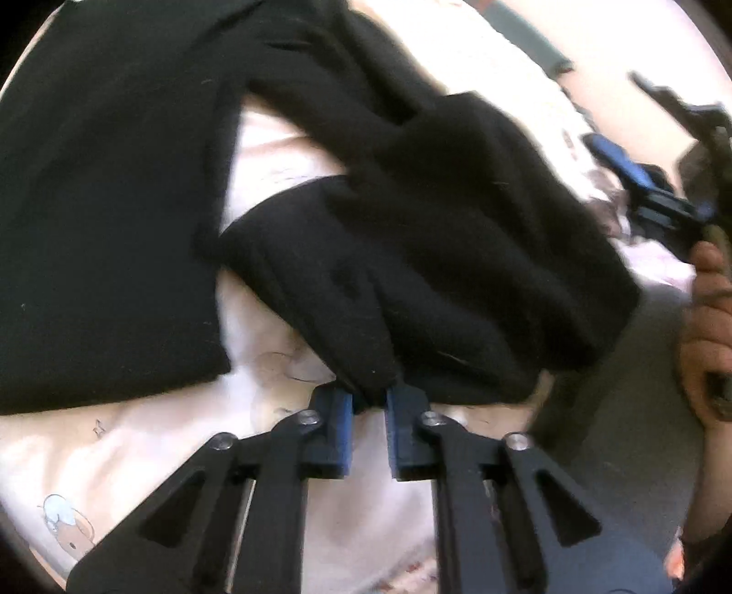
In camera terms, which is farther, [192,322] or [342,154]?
[342,154]

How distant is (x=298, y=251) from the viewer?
0.413 ft

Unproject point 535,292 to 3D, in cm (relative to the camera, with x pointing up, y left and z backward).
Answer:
(0.1, -10.1, -14.5)

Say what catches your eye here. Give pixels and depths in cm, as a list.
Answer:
- bedsheet (151, 457): 9.4 cm

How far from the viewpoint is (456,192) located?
0.15 m

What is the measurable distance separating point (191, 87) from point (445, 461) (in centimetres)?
26.2

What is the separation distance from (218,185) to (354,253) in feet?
0.31

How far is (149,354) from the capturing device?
0.344 ft

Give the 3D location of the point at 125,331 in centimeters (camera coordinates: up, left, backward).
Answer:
(-1.9, 11.8, -10.1)

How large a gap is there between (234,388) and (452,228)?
14.4cm

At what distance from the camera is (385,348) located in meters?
0.12

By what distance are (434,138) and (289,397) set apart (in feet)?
0.55

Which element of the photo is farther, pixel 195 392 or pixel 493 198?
pixel 493 198

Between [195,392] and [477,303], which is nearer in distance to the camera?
[195,392]

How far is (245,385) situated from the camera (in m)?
0.13

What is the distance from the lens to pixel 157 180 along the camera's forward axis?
0.411 feet

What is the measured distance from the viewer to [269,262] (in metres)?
0.12

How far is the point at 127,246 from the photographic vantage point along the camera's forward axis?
0.11m
